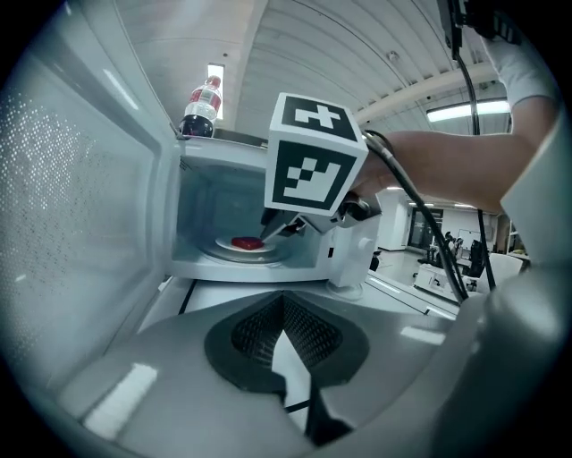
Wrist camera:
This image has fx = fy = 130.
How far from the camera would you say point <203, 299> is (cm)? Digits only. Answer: 17.6
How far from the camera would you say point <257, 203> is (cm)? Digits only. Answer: 48.5
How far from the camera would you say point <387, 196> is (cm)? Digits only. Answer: 436.0
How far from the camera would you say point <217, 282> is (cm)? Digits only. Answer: 22.8
